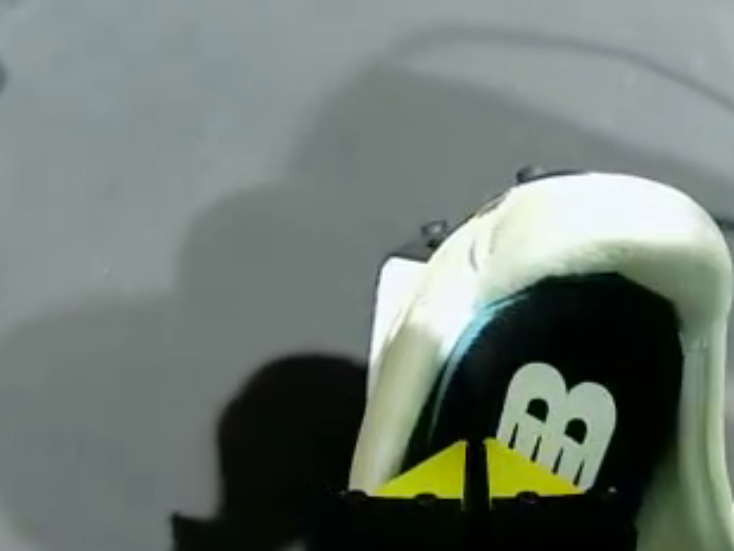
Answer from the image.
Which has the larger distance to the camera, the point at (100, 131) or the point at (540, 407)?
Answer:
the point at (100, 131)
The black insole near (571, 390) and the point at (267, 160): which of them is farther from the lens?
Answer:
the point at (267, 160)
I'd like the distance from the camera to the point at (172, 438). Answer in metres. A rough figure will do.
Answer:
approx. 0.17 m
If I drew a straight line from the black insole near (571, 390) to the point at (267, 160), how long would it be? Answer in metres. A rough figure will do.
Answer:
approx. 0.14 m
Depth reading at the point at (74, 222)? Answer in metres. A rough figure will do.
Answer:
approx. 0.18 m
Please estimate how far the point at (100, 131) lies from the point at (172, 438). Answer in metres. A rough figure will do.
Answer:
approx. 0.13 m
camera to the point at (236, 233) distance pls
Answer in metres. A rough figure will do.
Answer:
approx. 0.19 m
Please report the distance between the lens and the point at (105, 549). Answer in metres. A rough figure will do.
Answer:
approx. 0.16 m
